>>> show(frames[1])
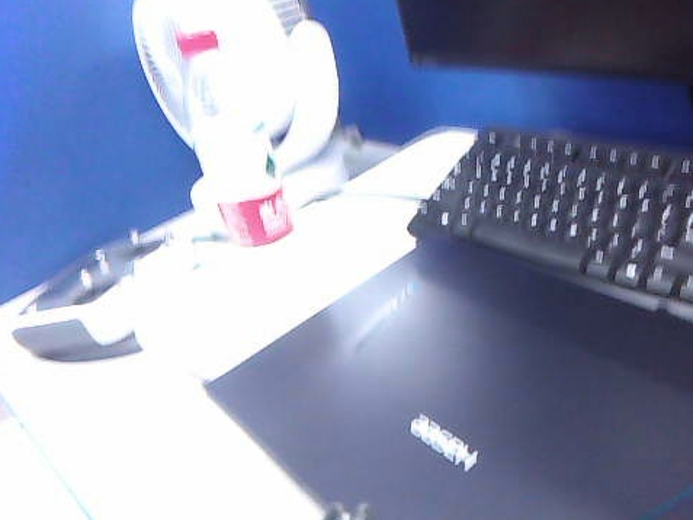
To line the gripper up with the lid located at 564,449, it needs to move 9 centimetres to the right.
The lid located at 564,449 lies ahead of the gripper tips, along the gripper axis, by 19 centimetres.
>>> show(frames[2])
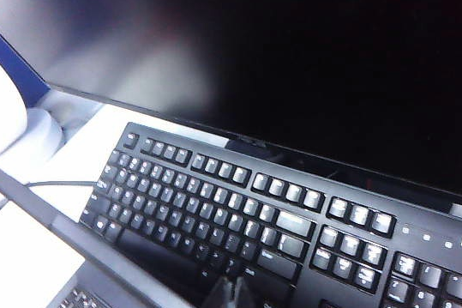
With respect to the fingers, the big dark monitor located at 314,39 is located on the right.
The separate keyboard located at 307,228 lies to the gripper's right.
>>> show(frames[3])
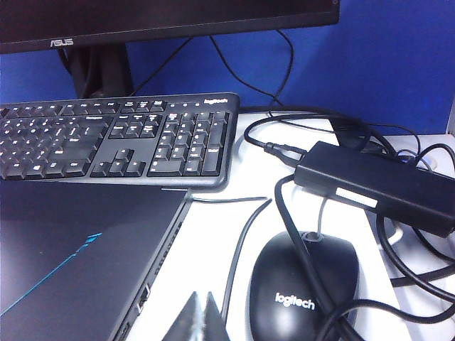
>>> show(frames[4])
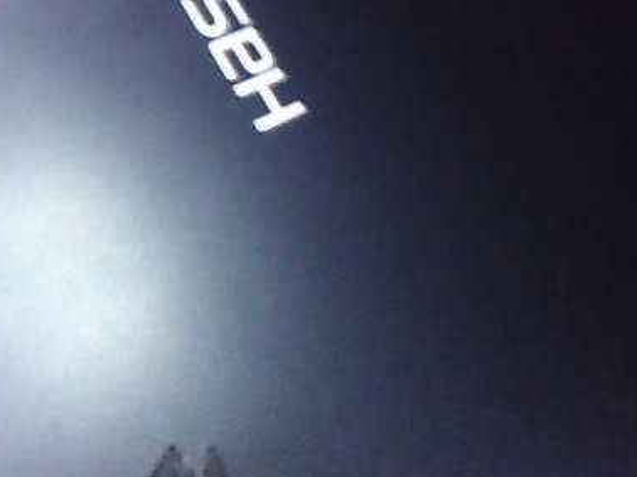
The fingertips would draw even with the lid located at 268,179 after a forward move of 12 centimetres.
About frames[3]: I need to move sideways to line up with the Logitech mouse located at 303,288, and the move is 5 centimetres to the right.
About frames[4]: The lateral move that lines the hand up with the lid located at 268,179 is 1 centimetre to the right.
